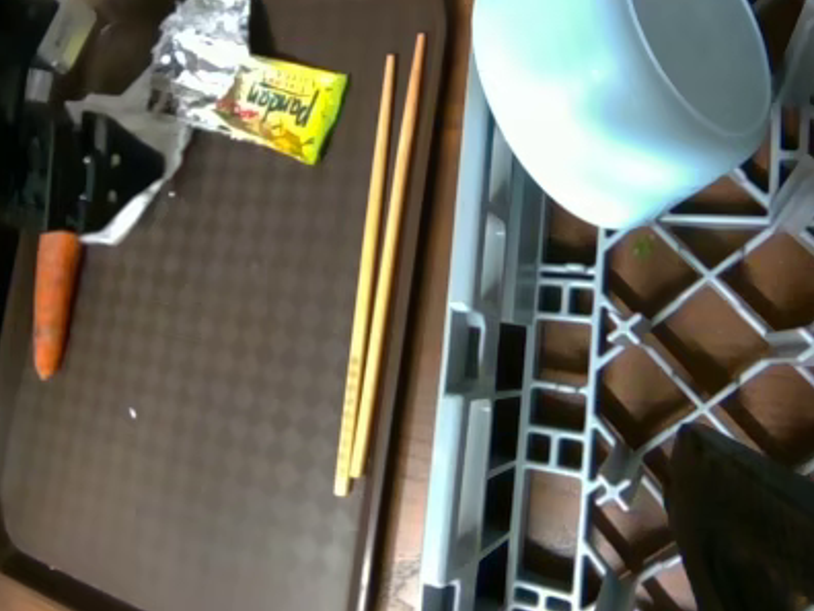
<question>If the gripper moves 19 in in the direction it points, is it still short of the thin wooden chopstick seen at (418, 58), or not? Return a boolean.</question>
<answer>false</answer>
<question>The brown serving tray seen at (161, 509) — left of the gripper or not? Return a boolean.</question>
<answer>true</answer>
<question>How far does the hand need to go straight ahead to be even with the brown serving tray seen at (161, 509) in inches?</question>
<answer>8.9</answer>
<question>The thin wooden chopstick seen at (418, 58), left or right of the fingertips, and how much in inches? Use signs: + is right.</question>
<answer>1.9</answer>
<question>I need the approach-axis distance from the fingertips to the white bowl seen at (617, 38). I need it in inches.</question>
<answer>5.4</answer>
<question>wrist view, how much up or down to line the jaws with the brown serving tray seen at (161, 509) in inches? Use signs: + is down.</question>
<answer>9.6</answer>
<question>For alignment with the white bowl seen at (617, 38), what lateral step should the arm take in inches? Positive means right.</question>
<answer>3.4</answer>
